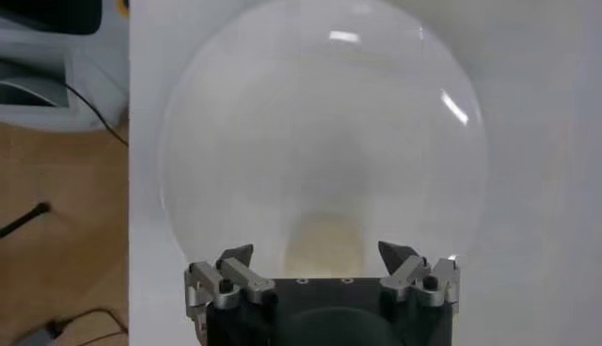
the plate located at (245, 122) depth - 29.0 centimetres
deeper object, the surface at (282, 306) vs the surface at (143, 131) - The surface at (143, 131)
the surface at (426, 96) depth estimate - 30.8 centimetres
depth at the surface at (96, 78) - 73.6 centimetres
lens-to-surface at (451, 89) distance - 30.4 centimetres
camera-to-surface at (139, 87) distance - 28.1 centimetres
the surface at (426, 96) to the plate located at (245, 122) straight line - 18.1 centimetres
